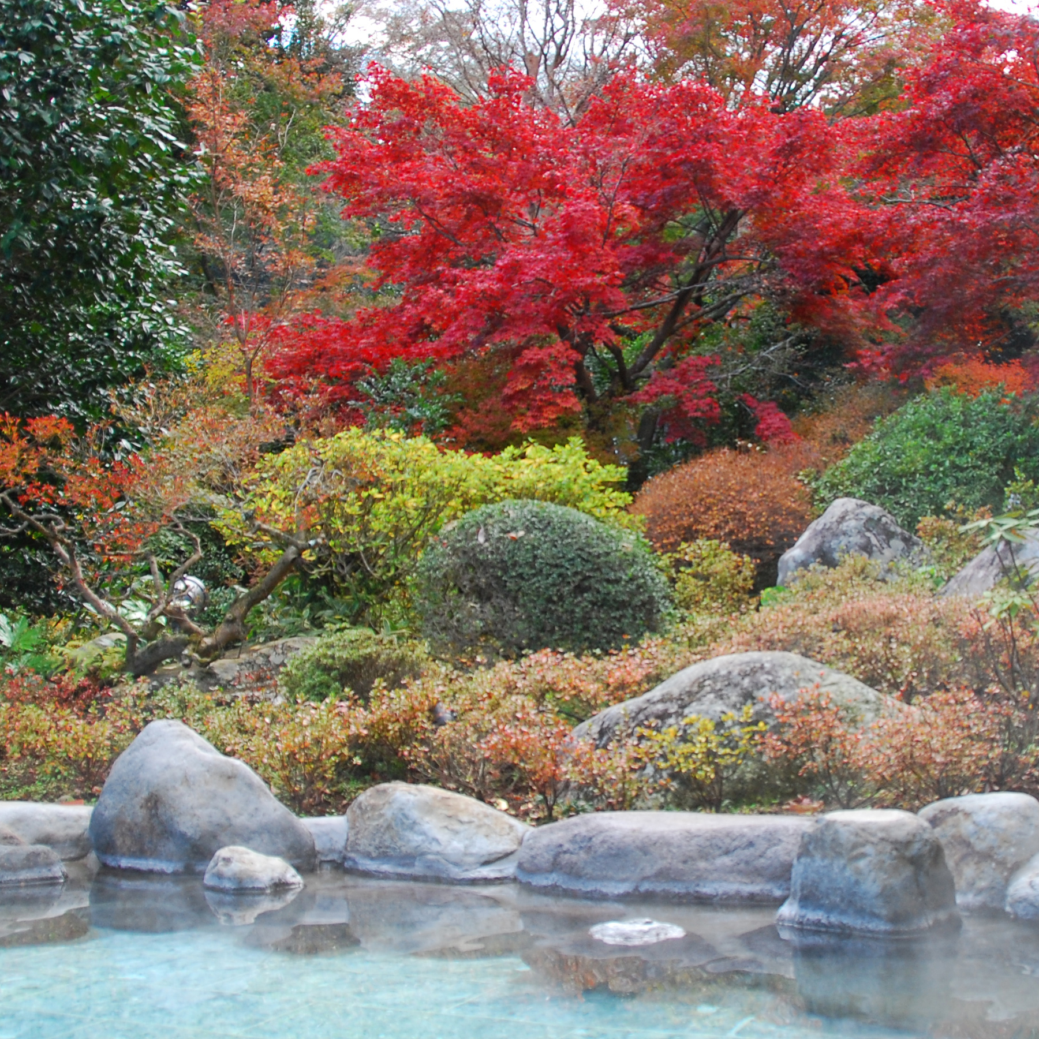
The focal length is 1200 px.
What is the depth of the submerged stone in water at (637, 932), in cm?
438.3
